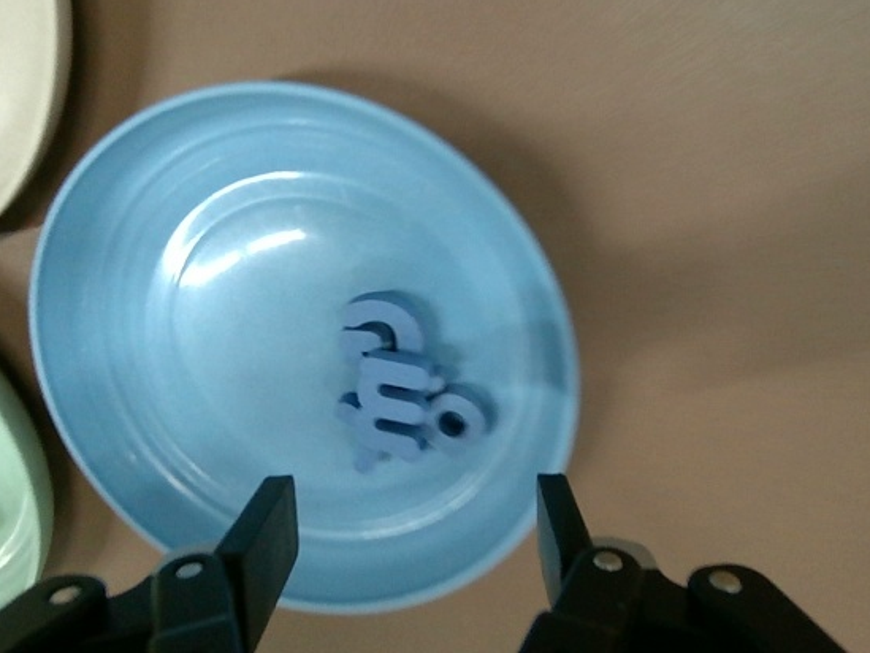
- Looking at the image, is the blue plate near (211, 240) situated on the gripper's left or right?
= left
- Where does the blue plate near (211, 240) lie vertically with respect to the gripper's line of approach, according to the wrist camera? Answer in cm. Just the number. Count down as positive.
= -6.5
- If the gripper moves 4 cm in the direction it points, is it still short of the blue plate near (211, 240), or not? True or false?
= true
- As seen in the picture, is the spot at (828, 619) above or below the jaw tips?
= below
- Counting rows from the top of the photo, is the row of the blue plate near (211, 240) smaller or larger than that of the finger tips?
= smaller
